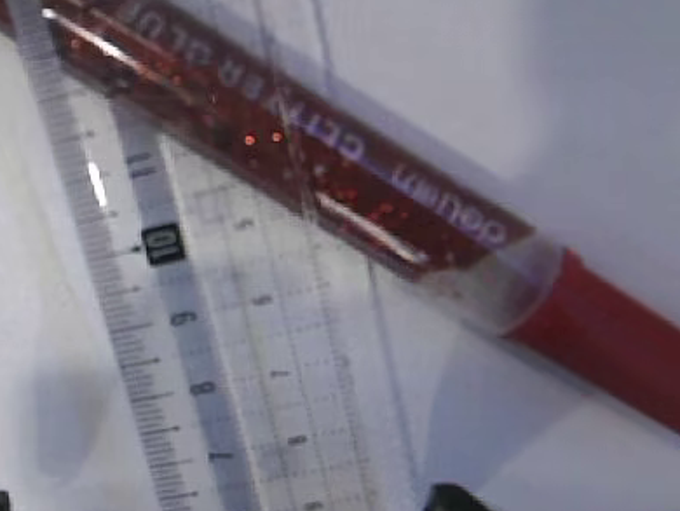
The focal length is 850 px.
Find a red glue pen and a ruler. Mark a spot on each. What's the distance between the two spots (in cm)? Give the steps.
Red glue pen: at (518, 286), depth ≈ 10.9 cm
Ruler: at (239, 313), depth ≈ 11.1 cm
Offset in the image plane ≈ 3.5 cm
Depth offset = 11.1 - 10.9 = 0.2 cm
Total distance = √(offset in the image plane² + depth offset²) = √(3.5² + 0.2²) = 3.5 cm
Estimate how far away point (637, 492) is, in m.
0.127
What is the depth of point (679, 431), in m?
0.116
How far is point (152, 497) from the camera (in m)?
0.135
